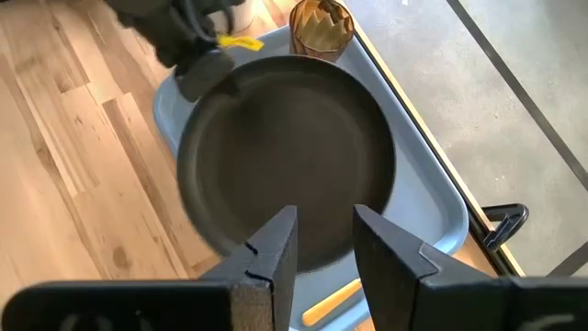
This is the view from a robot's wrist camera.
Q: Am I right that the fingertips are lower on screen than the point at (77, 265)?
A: no
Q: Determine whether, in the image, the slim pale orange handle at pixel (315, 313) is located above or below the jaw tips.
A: below
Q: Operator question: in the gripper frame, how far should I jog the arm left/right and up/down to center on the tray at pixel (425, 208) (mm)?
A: right by 193mm; down by 177mm
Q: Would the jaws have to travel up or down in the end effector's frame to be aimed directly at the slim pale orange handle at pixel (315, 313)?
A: down
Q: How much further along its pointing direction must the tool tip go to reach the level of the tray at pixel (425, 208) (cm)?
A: 33.2cm
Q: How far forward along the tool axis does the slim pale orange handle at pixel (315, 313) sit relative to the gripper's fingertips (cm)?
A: 22.0cm
